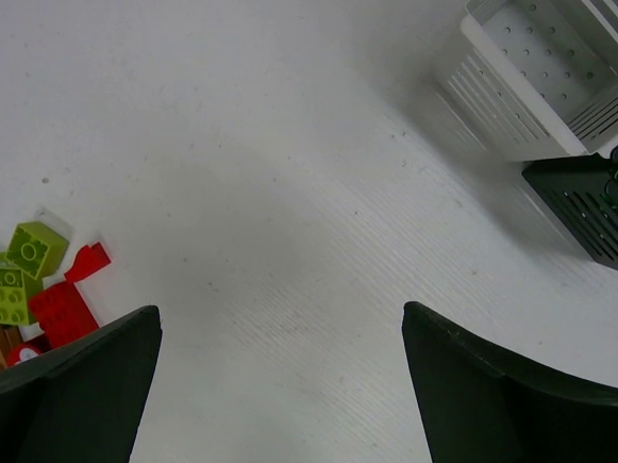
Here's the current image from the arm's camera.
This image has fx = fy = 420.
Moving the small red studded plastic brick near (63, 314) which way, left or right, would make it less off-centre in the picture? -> Right
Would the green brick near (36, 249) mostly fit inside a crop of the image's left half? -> Yes
